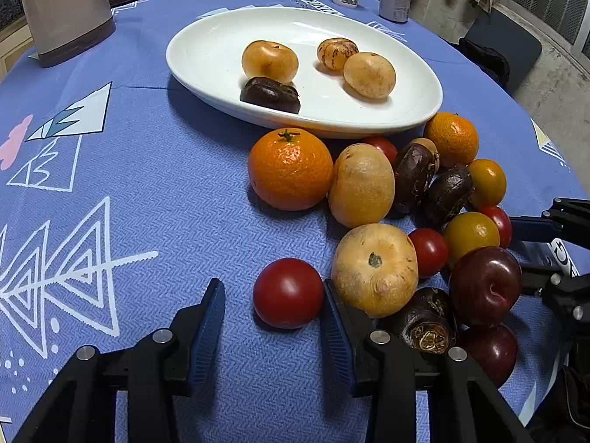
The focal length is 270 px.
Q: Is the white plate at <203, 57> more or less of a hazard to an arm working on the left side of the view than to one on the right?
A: more
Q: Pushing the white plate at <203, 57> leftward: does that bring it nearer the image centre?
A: no
